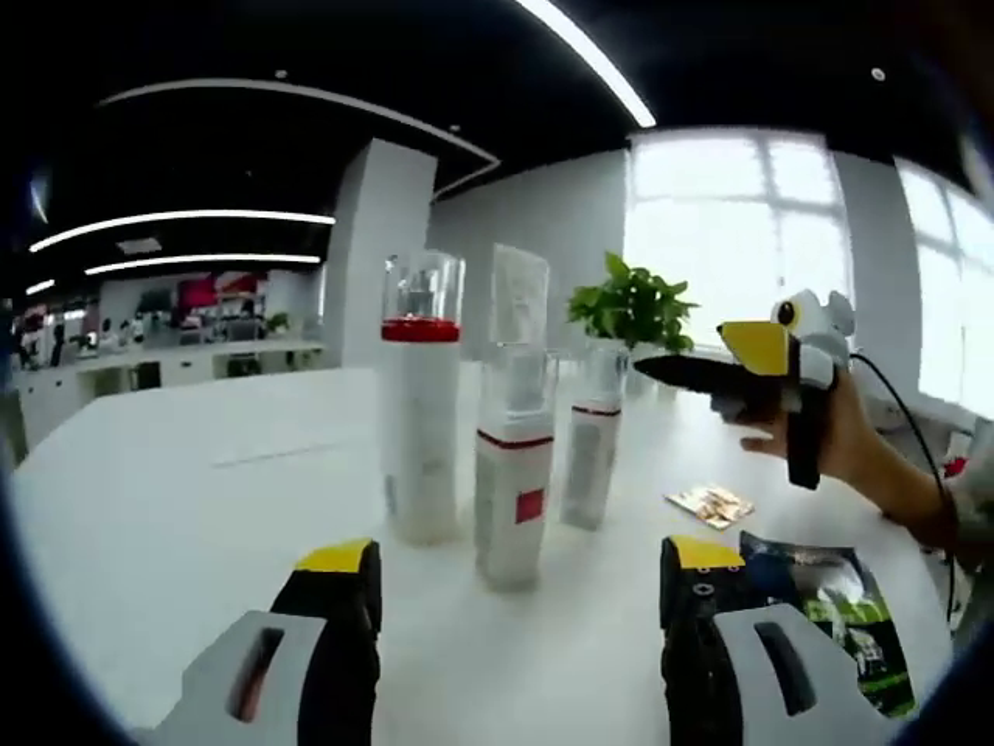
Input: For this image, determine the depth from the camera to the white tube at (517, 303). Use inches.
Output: approximately 9.2 inches
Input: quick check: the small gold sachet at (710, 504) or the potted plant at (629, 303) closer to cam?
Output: the small gold sachet
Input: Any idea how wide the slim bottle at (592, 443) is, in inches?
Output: approximately 1.2 inches
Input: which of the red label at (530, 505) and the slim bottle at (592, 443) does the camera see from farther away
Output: the slim bottle
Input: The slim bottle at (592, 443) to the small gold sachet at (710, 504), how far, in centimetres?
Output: approximately 14.2 centimetres
